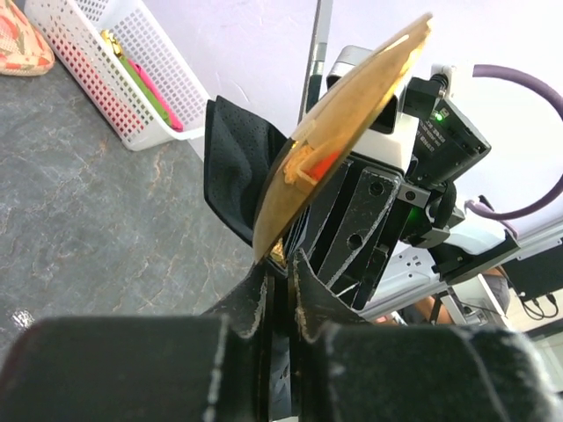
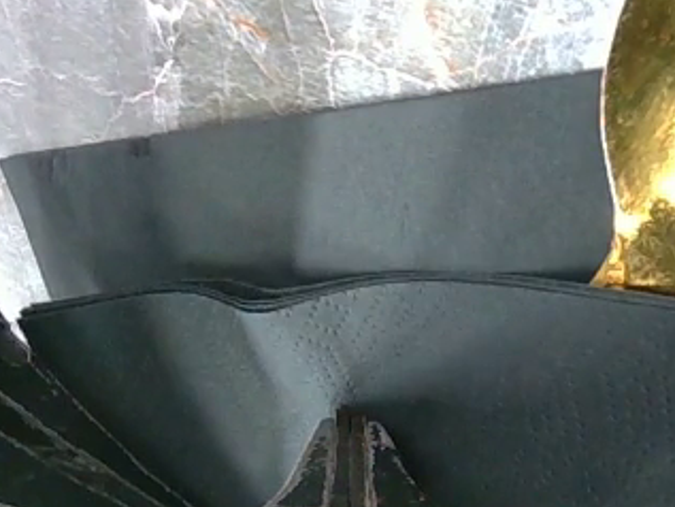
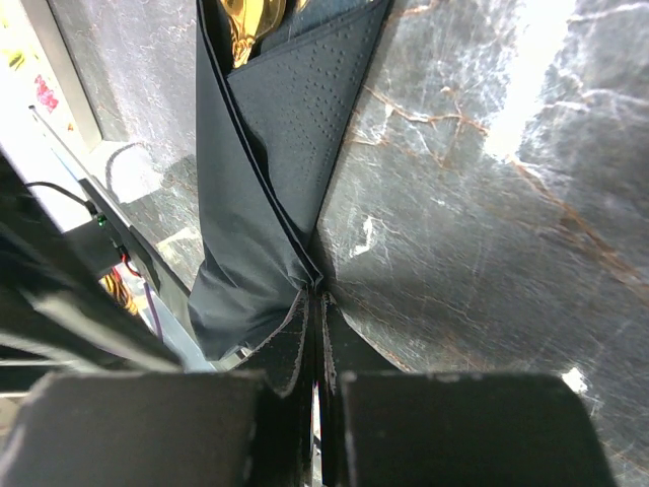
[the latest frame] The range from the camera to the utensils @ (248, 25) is 98 mm.
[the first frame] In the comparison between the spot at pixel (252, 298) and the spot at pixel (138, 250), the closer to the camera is the spot at pixel (252, 298).
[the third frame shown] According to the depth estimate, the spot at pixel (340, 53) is 83 mm from the camera.
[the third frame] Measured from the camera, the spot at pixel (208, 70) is 123 mm away.
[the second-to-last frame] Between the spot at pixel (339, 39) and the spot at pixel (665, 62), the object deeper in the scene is the spot at pixel (339, 39).
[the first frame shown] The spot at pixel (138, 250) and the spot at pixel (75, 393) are 517 mm apart.
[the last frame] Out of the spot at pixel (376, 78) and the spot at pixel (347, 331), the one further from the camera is the spot at pixel (347, 331).
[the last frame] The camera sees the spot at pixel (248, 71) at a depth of 108 mm.
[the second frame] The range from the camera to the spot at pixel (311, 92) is 131 mm.
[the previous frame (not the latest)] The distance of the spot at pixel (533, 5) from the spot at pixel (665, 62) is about 18 mm.
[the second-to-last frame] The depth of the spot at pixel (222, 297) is 154 mm.
